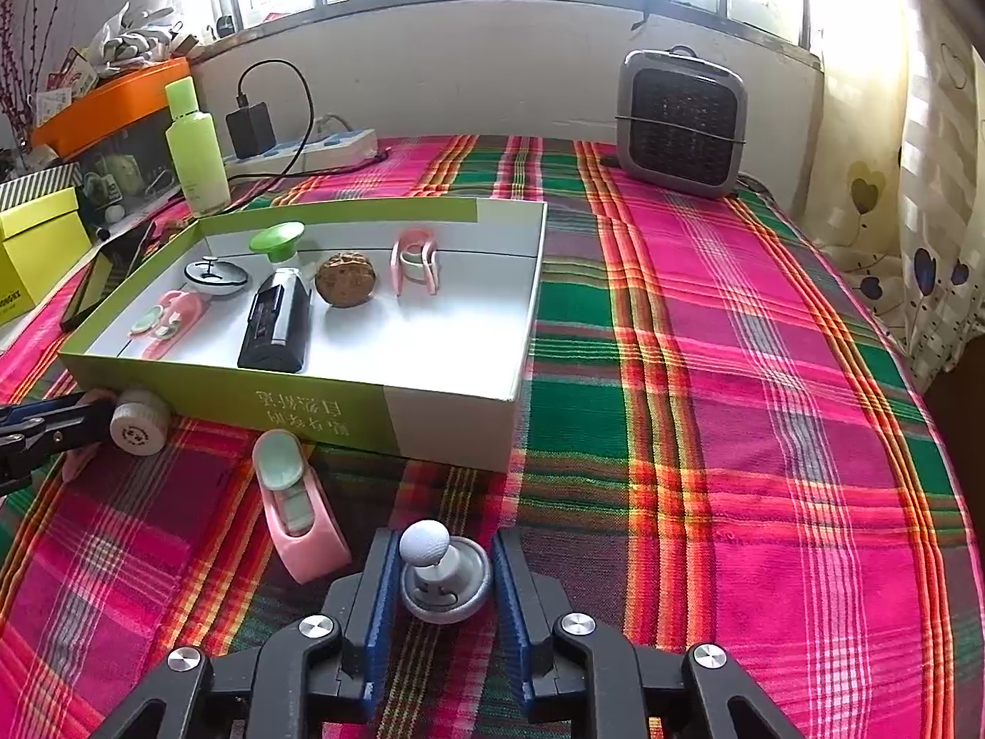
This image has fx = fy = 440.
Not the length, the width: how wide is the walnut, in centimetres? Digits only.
3.0
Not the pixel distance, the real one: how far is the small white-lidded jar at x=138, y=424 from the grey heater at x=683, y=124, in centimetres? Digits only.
43.4
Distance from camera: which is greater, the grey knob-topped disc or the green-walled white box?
green-walled white box
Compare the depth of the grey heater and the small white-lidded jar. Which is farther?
grey heater
